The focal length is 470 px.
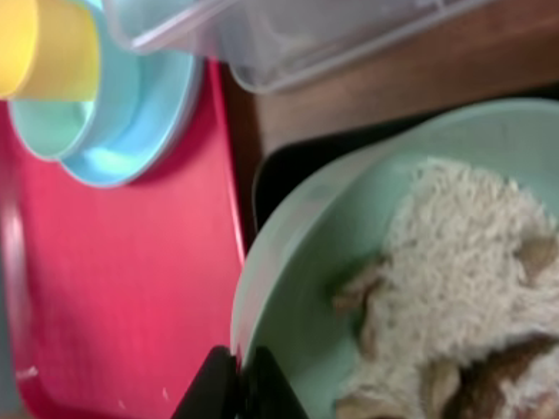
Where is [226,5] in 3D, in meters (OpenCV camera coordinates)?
(-0.020, -0.076, 0.169)

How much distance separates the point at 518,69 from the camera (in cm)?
20.5

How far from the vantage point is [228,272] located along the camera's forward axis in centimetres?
29.5

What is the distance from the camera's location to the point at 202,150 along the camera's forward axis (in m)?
0.303

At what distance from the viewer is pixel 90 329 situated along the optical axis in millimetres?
377

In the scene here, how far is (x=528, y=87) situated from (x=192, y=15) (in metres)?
0.143

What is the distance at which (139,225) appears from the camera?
0.340 m

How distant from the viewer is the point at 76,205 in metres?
0.383

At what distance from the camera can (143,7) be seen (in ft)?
0.670

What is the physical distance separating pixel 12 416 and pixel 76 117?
12.67 inches

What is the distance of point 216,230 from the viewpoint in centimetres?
29.9

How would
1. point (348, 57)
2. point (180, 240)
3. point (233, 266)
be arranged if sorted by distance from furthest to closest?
point (180, 240) → point (233, 266) → point (348, 57)

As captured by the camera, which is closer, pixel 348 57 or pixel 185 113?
pixel 348 57

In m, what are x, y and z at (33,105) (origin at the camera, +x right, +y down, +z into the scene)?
(-0.195, -0.083, 0.349)

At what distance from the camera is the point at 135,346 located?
346mm

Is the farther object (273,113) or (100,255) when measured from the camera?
(100,255)

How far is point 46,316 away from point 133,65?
0.826 feet

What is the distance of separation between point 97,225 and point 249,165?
15.9cm

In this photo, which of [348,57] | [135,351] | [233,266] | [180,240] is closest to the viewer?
[348,57]

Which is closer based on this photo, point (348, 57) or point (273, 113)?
point (348, 57)

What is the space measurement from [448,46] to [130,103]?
20.9 centimetres

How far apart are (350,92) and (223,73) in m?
0.088

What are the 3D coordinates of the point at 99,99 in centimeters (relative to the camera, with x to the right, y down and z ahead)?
(-11.8, -7.2, 29.3)
